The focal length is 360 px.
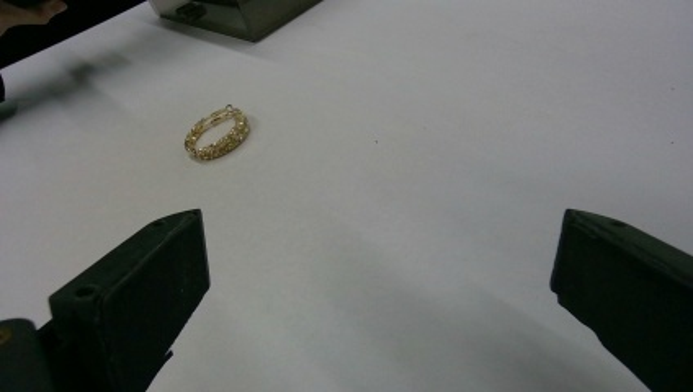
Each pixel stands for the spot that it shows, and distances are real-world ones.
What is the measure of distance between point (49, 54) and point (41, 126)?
238mm

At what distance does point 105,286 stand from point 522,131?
0.595 ft

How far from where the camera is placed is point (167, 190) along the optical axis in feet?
0.702

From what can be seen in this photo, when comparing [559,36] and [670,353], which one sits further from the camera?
[559,36]

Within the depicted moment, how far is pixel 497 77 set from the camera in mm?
212

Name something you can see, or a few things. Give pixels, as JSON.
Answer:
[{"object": "ring", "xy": [218, 134]}]

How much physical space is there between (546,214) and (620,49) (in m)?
0.133

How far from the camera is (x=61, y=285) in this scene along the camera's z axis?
18.0 centimetres

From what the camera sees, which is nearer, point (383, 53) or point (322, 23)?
point (383, 53)

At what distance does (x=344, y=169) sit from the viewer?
0.623ft

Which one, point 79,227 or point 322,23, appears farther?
point 322,23

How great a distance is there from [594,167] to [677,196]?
1.15 inches

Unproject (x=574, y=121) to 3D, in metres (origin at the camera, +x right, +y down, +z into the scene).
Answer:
(0.112, -0.036, 0.174)

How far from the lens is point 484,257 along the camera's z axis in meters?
0.138

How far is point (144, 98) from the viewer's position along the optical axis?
0.310 m

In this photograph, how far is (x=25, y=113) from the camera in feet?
1.167

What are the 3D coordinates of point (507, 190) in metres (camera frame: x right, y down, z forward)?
(0.071, -0.002, 0.156)

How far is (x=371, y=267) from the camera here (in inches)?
5.77
